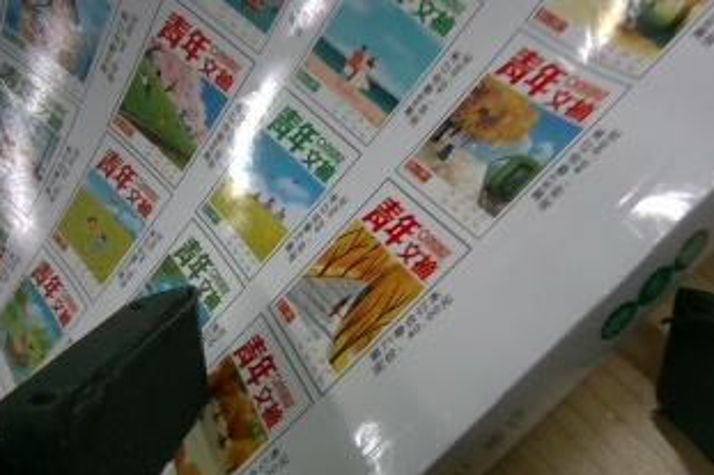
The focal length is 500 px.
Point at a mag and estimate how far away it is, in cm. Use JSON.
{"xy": [191, 69], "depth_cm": 13.0}
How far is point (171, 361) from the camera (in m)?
0.077
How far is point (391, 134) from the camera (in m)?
0.100
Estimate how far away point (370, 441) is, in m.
0.081
